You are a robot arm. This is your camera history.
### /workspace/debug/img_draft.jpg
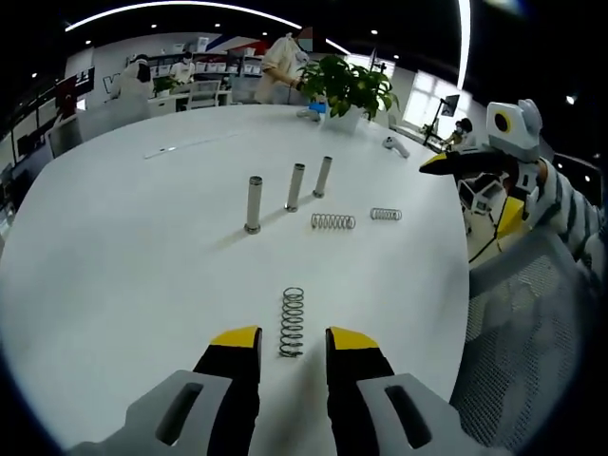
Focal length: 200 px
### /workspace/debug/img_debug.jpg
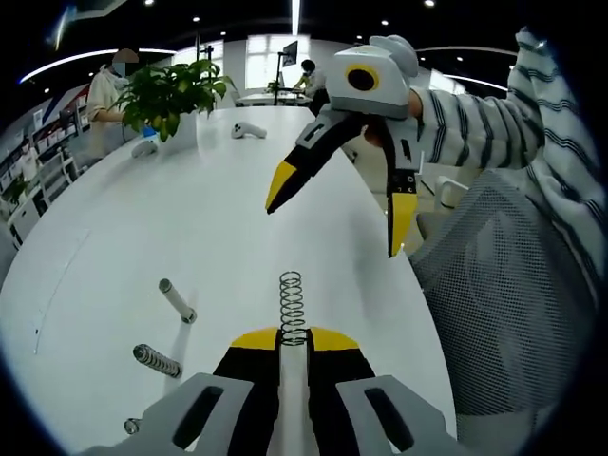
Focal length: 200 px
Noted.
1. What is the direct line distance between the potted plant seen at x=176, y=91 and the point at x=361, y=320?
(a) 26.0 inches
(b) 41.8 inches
a
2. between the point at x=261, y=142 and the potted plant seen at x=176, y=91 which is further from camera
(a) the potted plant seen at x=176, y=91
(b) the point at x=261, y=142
b
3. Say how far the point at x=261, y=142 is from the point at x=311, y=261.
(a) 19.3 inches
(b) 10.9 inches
a
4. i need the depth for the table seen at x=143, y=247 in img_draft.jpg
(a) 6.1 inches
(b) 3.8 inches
a
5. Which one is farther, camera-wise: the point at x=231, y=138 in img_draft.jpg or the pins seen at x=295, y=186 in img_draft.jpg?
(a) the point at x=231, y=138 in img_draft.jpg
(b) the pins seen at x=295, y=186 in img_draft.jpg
a
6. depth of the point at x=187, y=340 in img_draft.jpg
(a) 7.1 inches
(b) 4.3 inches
b
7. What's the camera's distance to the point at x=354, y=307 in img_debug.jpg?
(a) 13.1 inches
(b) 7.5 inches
b
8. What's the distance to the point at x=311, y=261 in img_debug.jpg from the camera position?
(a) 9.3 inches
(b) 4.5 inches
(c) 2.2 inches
a
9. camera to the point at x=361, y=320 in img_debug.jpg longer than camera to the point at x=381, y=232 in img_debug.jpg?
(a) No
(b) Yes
a
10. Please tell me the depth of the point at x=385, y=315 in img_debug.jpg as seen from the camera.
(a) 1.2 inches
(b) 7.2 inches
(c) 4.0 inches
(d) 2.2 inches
b
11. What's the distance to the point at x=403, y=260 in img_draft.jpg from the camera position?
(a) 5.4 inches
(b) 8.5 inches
b
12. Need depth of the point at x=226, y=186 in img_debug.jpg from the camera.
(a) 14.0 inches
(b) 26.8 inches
a
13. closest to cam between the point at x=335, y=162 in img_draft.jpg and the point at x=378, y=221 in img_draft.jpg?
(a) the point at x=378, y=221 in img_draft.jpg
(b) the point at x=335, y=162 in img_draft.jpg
a
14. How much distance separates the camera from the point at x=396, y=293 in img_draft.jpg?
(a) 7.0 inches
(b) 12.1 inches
a
